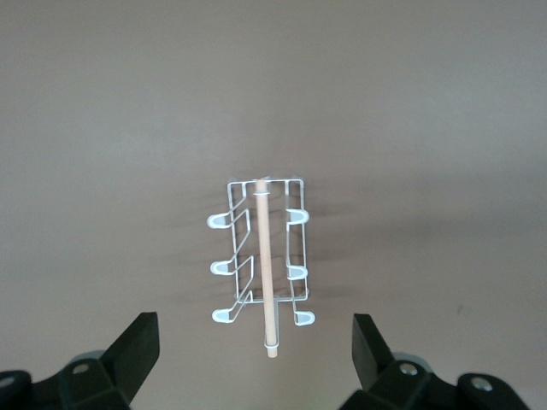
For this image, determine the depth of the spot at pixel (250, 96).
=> Approximately 57.3 centimeters.
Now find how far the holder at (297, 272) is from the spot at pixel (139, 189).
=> Approximately 33.5 centimeters.
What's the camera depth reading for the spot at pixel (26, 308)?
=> Approximately 63.7 centimeters.
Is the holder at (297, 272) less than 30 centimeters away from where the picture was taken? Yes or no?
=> No.
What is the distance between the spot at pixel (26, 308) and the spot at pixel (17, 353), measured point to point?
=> Approximately 9.8 centimeters.
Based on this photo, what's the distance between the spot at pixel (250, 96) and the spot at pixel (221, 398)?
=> Approximately 59.4 centimeters.
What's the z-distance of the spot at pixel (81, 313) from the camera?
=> Approximately 63.9 centimeters.
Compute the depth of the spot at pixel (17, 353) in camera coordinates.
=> Approximately 65.2 centimeters.
